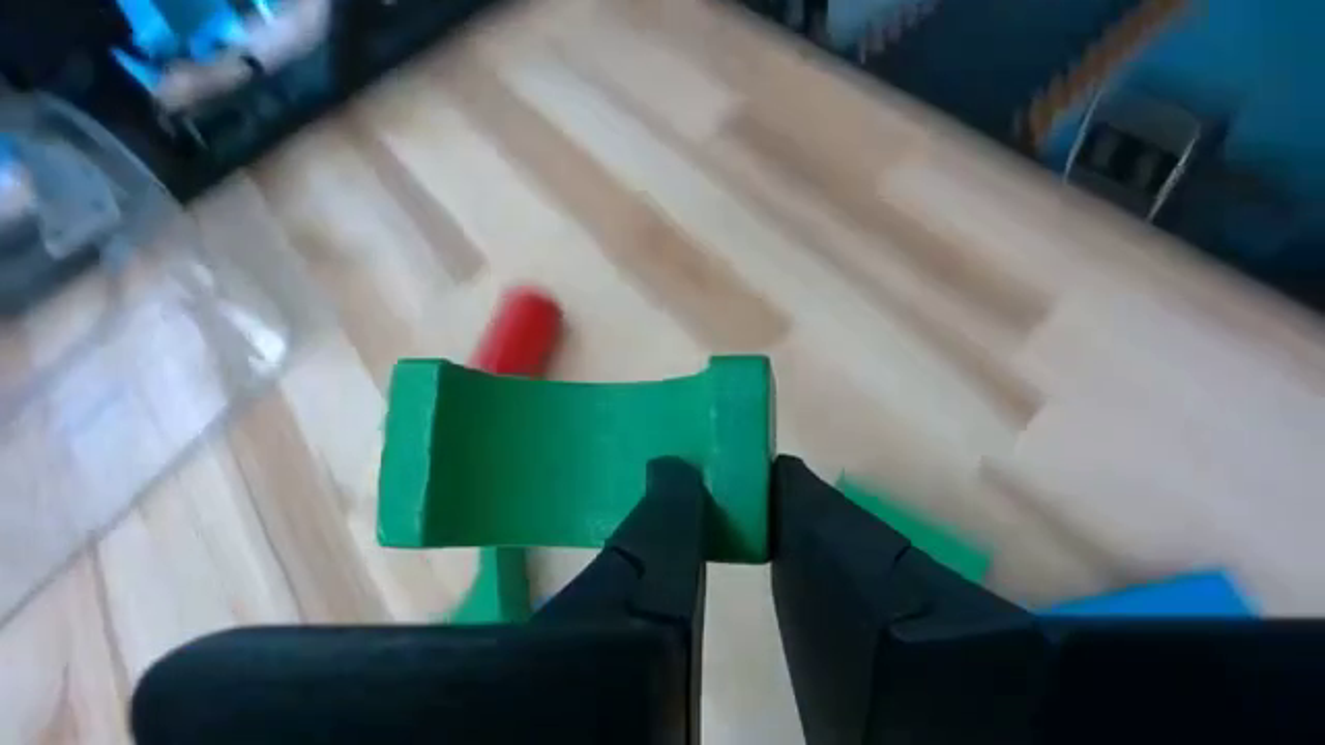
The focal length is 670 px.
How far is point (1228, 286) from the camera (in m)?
0.283
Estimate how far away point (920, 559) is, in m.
0.071
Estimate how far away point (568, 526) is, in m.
0.116
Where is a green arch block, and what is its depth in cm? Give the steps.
Pixel: (518, 454)
Opposite edges: (381, 459), (769, 459)
Size in the image = 769 − 381 = 388 px
Actual size ≈ 6.2 cm
Distance = focal length × actual size ÷ size in the image = 670 × 6.2 ÷ 388 = 10.7 cm
